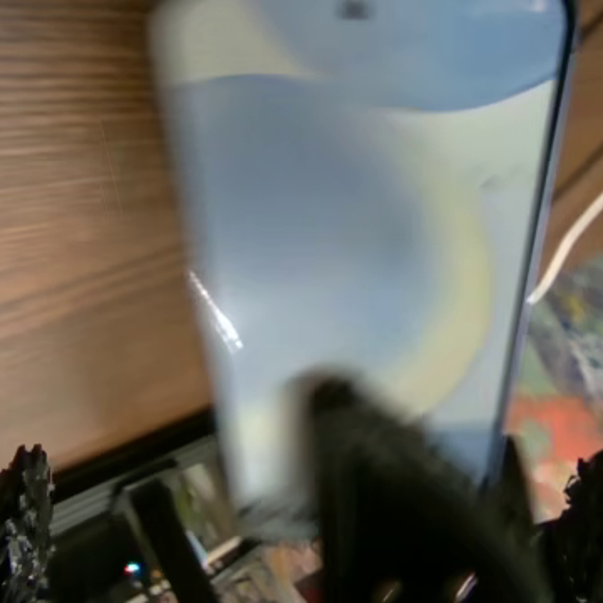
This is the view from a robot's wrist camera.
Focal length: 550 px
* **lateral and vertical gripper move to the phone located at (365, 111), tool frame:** 0.4 in to the right and 2.4 in up
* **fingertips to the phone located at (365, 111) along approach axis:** 1.3 in
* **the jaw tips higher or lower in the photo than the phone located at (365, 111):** lower
